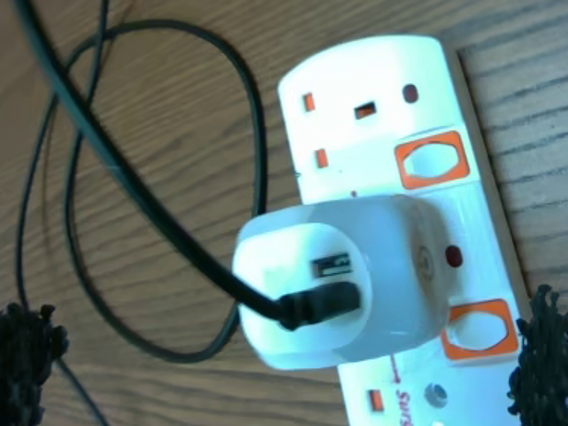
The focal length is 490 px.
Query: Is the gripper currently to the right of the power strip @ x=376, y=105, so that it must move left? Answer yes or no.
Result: No
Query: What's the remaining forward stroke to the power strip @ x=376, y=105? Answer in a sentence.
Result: The power strip @ x=376, y=105 lies ahead of the gripper tips, along the gripper axis, by 92 mm.
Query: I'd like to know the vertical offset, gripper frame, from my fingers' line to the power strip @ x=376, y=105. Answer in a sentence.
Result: The up/down offset of the power strip @ x=376, y=105 from the tool axis, in the tool frame, is 15 mm up.
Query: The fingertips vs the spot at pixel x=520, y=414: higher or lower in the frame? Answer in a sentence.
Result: In the frame, the fingertips appear higher than the spot at pixel x=520, y=414.
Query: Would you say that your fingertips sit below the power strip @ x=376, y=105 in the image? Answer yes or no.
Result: Yes.
